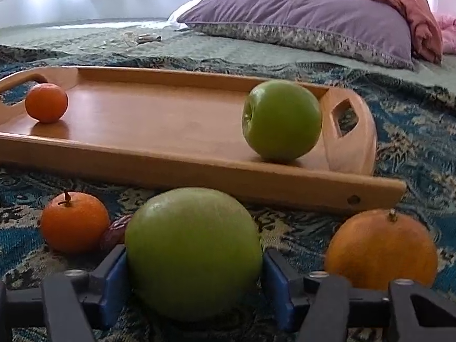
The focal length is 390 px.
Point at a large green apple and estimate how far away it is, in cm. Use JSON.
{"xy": [195, 256], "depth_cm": 11.6}
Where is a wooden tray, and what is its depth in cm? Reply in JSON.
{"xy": [160, 129], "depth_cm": 33.3}
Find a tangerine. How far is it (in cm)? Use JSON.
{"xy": [46, 101], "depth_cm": 32.4}
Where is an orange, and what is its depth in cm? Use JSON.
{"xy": [76, 219], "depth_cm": 17.8}
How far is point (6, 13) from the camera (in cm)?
160.0
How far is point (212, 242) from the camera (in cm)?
11.8
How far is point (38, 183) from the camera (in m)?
0.25
